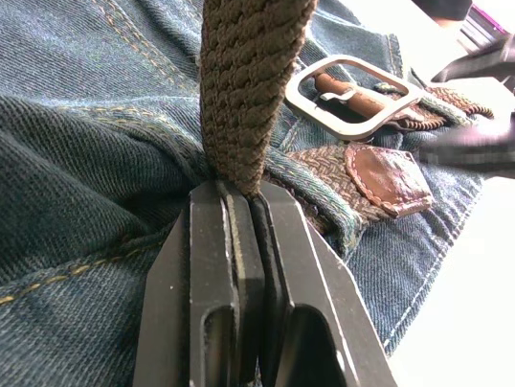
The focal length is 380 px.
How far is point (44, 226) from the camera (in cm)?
7.1
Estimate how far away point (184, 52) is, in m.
0.144
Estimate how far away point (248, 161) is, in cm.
7.5
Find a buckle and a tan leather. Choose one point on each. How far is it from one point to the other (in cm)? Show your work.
Buckle: pixel (346, 130), depth: about 12.8 cm
Tan leather: pixel (386, 175), depth: about 12.4 cm
Gap in the image plane: about 2.0 cm
Depth gap = 12.8 - 12.4 = 0.4 cm
Distance = sqrt(gap in the image plane^2 + depth gap^2) = sqrt(2.0^2 + 0.4^2) = 2.0 cm
